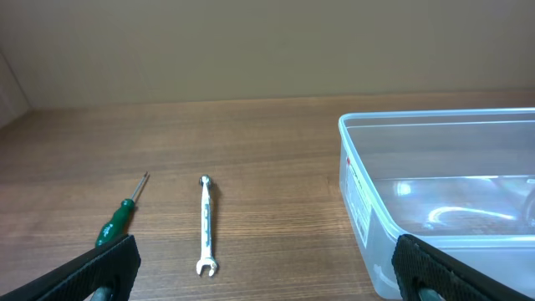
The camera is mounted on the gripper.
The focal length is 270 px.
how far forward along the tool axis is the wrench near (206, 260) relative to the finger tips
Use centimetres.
12.4 cm along the approach axis.
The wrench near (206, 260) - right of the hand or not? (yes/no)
No.
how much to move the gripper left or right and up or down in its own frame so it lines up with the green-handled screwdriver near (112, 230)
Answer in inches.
To center the green-handled screwdriver near (112, 230) on the tool axis, the gripper moves 6.7 in to the left and 5.4 in down.
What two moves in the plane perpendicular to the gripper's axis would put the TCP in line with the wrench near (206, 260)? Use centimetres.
To center the wrench near (206, 260) on the tool axis, the gripper moves 6.1 cm to the left and 14.4 cm down.
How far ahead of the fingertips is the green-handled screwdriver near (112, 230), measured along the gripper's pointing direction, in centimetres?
About 15.6 cm, forward only.
